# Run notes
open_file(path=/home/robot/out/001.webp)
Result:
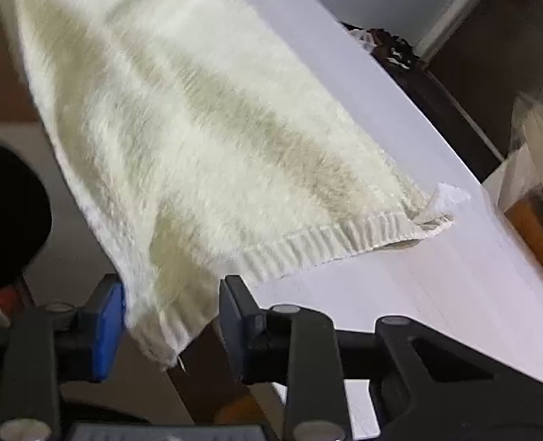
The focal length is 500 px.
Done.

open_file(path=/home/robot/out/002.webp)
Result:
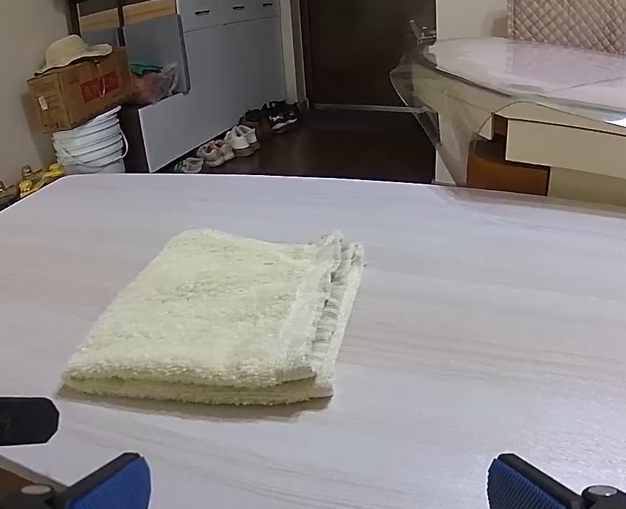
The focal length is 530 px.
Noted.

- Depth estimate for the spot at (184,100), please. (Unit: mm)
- 2487 mm
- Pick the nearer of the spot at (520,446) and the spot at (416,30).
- the spot at (520,446)
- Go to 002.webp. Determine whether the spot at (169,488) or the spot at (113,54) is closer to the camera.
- the spot at (169,488)
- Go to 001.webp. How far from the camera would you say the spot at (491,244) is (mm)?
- 400 mm
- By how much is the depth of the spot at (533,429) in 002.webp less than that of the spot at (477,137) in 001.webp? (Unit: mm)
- 2972 mm
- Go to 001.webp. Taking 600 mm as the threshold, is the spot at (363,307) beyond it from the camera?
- no
